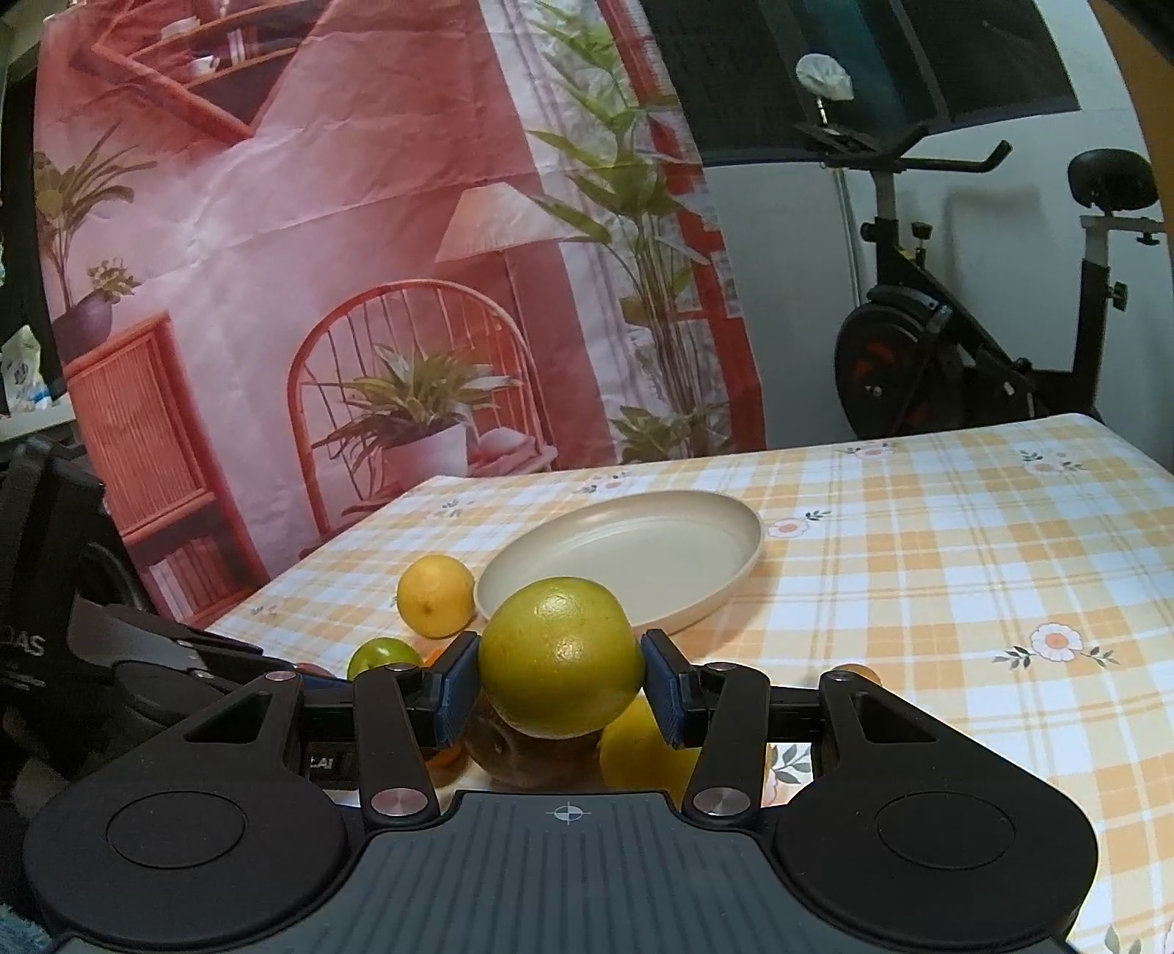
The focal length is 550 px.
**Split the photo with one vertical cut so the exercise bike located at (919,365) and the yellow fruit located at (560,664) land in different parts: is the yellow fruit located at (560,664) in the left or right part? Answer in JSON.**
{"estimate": "left"}

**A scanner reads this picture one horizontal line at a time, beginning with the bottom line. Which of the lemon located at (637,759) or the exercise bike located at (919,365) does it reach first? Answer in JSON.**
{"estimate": "the lemon"}

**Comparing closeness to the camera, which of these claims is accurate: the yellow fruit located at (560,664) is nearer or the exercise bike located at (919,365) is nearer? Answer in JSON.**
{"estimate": "the yellow fruit is nearer"}

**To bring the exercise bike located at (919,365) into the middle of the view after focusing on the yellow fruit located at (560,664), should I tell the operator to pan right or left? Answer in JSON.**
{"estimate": "right"}

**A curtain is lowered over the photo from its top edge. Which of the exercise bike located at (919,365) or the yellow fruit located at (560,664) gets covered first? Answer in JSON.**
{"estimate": "the exercise bike"}

